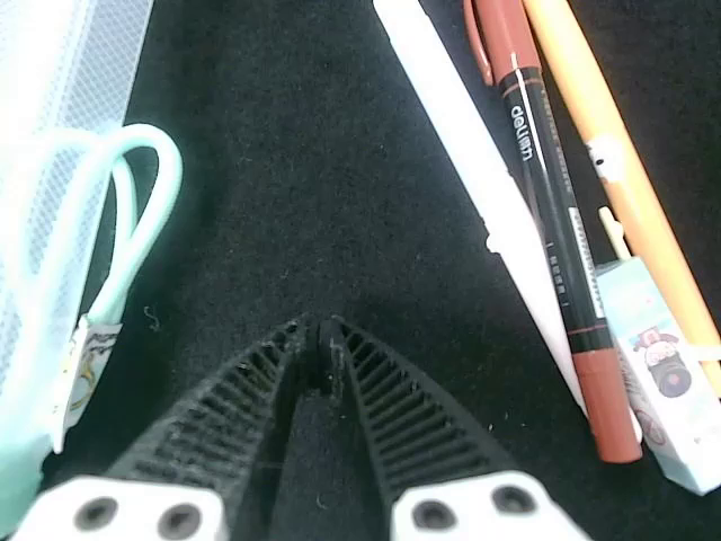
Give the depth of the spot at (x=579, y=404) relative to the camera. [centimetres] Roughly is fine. 15
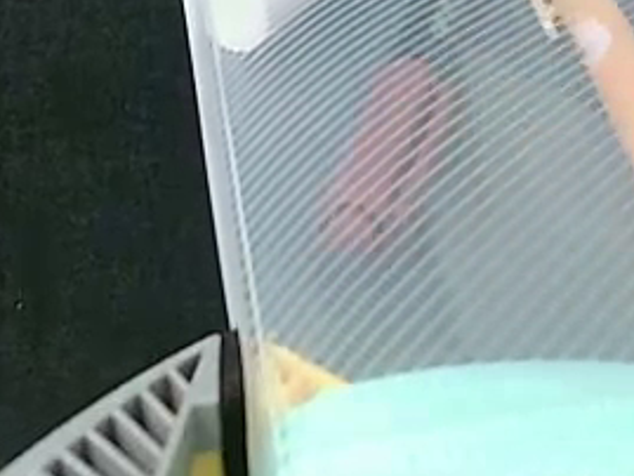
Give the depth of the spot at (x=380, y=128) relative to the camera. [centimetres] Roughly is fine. 24
